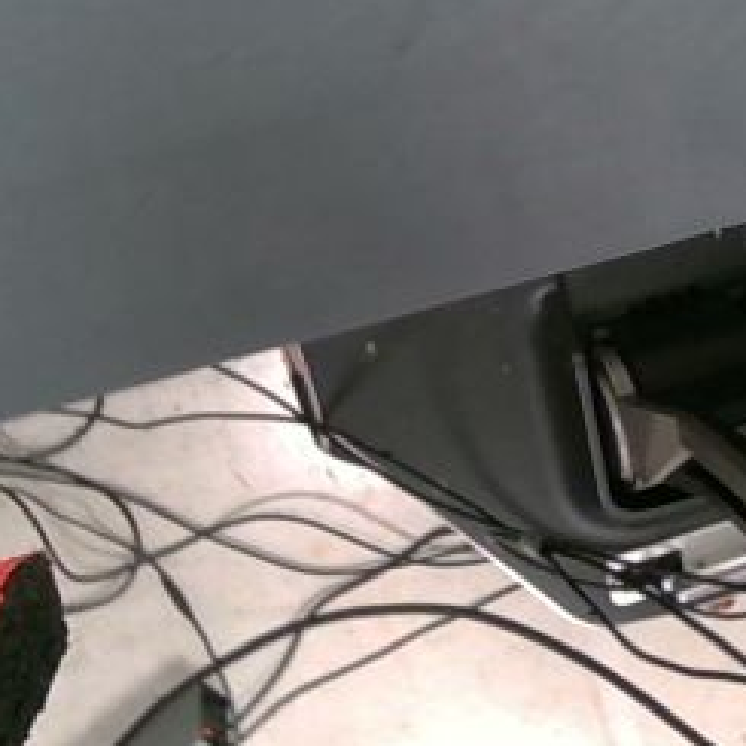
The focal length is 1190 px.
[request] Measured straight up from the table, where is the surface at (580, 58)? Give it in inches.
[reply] It's 0.0 inches up.
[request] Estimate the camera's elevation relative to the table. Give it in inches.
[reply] It's 10.7 inches up.
